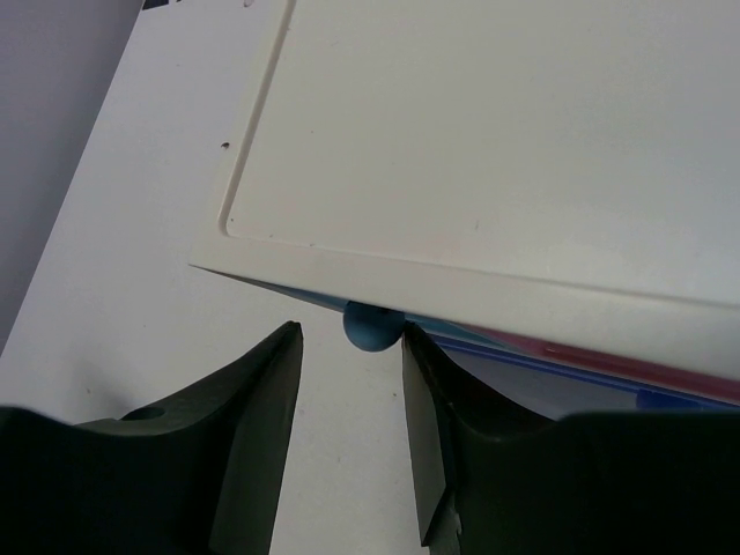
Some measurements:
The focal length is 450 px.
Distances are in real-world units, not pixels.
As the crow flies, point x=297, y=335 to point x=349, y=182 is 6.0 centimeters.
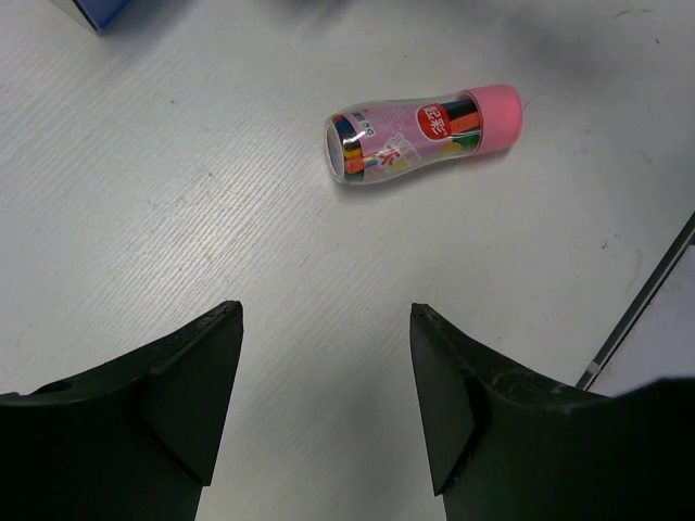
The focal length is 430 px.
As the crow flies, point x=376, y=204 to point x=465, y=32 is 14.9 centimeters.
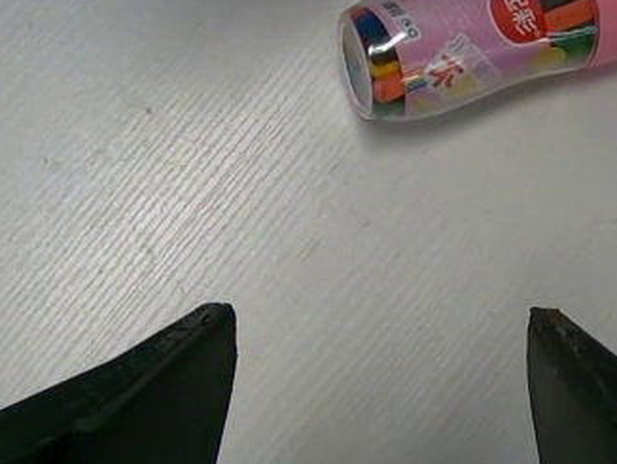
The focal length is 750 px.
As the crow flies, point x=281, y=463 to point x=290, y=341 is 4.6 centimeters.
